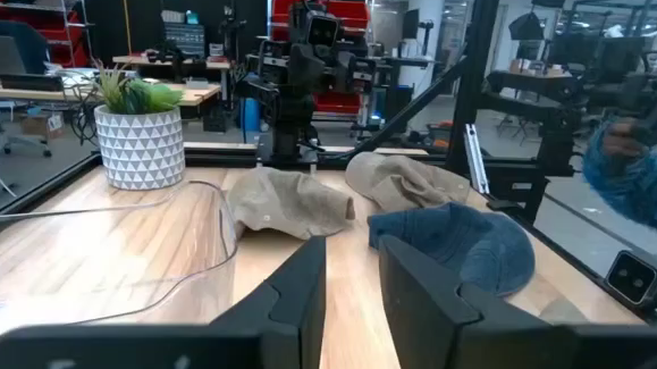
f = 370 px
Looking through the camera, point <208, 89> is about 223.7cm away.
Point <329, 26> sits 57.0cm from the camera.
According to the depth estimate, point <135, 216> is 52.0cm from the camera.
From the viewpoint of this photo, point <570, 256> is 49.5cm away.
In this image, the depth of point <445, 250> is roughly 43.6cm.
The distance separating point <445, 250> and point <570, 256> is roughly 19.7cm.
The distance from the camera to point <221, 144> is 84.0cm.
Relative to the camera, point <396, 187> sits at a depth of 57.4cm.
